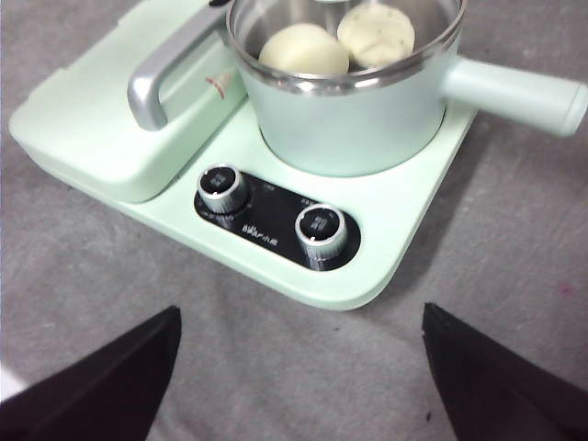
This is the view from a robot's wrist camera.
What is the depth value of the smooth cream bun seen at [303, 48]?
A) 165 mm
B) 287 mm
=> B
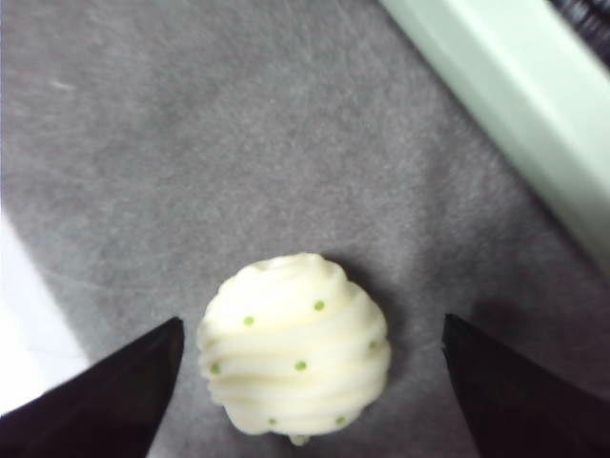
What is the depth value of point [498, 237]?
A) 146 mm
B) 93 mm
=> A
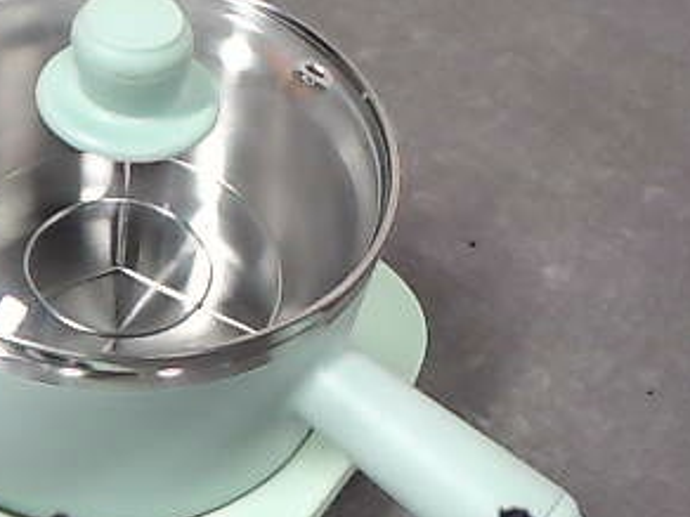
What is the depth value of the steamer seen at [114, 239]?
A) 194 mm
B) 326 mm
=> B
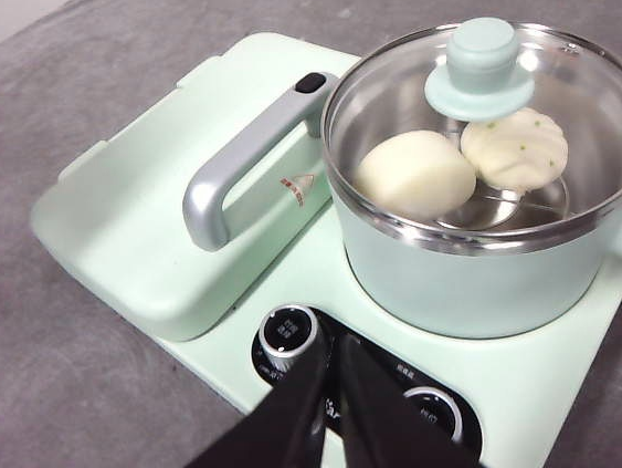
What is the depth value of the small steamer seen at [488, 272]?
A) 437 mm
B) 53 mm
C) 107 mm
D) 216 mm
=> D
